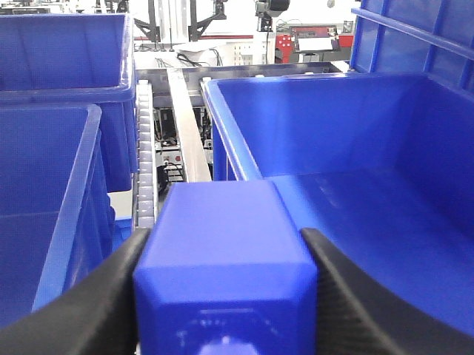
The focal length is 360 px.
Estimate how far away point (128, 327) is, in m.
0.084
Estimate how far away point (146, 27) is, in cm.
219.7
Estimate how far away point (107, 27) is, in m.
0.803
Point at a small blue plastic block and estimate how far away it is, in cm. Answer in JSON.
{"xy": [223, 259], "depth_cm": 8.2}
